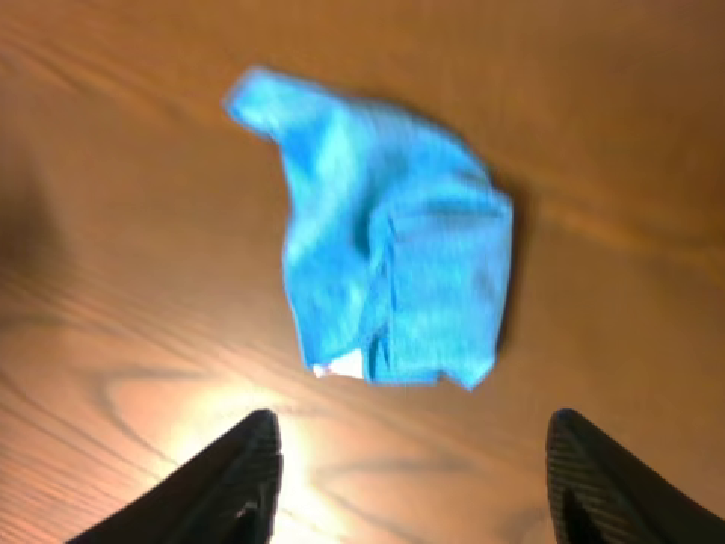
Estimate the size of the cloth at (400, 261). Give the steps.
Real size ≈ 22.0 cm
Edge pixels: (350, 99), (437, 379)
Size in pixels = √((437 - 350)² + (379 - 99)²) = 293 px
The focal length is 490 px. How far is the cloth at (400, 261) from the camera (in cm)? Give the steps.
Depth = focal length × real size / size in pixels = 490 × 22.0 / 293 = 36.8 cm
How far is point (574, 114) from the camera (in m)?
0.366
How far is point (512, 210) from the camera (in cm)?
35.9
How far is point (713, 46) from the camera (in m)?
0.361
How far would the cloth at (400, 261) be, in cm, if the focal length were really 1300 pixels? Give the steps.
Depth = focal length × real size / size in pixels = 1300 × 22.0 / 293 = 97.6 cm
